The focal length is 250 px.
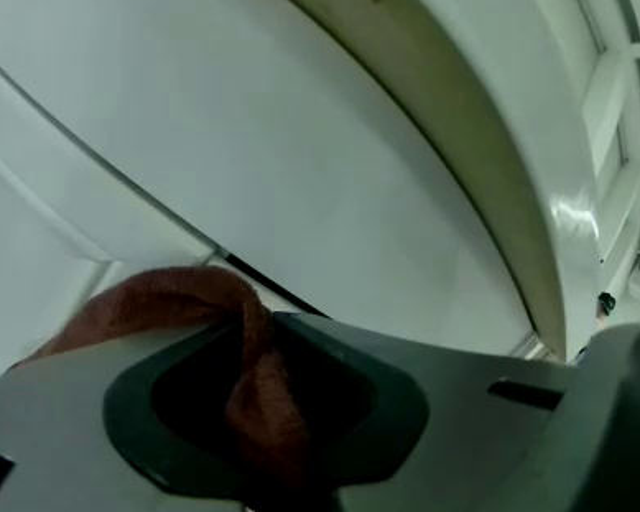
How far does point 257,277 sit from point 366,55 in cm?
10.4

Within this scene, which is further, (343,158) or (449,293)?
(449,293)

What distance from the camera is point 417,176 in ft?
0.361

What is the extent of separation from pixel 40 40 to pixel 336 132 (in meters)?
0.130

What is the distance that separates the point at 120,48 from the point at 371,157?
108 mm

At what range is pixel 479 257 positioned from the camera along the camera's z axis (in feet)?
0.499

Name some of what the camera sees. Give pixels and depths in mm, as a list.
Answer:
- white sink cabinet (217,107): 72 mm

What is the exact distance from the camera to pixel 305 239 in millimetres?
110

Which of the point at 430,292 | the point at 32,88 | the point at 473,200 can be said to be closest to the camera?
the point at 32,88

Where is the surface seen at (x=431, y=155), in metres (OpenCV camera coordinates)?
(0.053, -0.043, 0.108)

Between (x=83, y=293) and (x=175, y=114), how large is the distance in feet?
0.342

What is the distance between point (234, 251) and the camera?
0.103 metres

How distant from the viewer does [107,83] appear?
0.053 m

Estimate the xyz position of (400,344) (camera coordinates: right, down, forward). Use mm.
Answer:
(25, 28, 79)

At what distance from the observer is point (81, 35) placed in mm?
39

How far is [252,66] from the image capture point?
0.223 feet

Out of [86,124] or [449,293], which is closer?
[86,124]

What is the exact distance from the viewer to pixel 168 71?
0.195 feet
